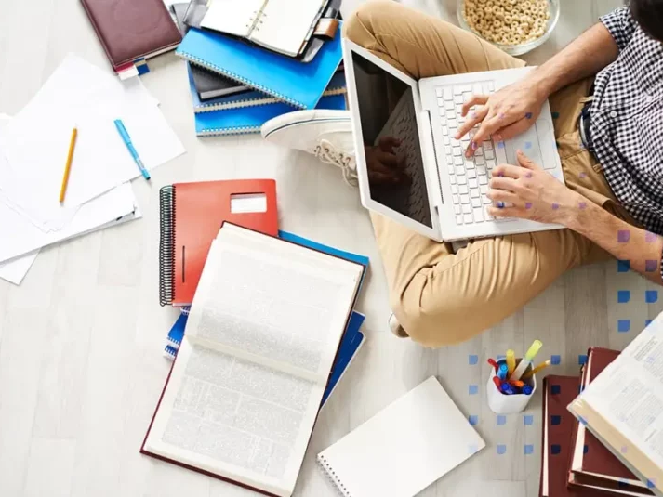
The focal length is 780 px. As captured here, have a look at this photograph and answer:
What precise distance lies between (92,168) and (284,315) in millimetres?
590

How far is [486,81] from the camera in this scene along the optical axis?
61.2 inches

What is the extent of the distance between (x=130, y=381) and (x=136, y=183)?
1.48ft

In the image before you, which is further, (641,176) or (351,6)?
(351,6)

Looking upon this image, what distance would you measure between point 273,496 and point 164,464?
24 centimetres

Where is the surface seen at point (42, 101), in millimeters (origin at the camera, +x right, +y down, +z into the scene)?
(-683, -348, 1876)

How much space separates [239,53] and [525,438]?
1.04m

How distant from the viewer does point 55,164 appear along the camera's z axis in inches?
72.0

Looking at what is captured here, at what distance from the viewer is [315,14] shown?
174 cm

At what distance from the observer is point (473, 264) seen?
147cm

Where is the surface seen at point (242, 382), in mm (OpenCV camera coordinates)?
(-186, 279, 1635)

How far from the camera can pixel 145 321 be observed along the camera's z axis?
1.75 metres

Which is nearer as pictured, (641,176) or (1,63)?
(641,176)

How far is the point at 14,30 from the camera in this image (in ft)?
6.37

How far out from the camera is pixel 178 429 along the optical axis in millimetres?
1634

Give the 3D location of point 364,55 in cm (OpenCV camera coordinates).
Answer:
(6, -36, 146)

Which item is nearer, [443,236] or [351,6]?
[443,236]

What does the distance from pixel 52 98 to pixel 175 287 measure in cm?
58

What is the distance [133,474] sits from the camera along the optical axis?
5.44 feet

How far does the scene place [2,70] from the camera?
1915 millimetres

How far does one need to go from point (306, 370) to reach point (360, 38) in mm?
687
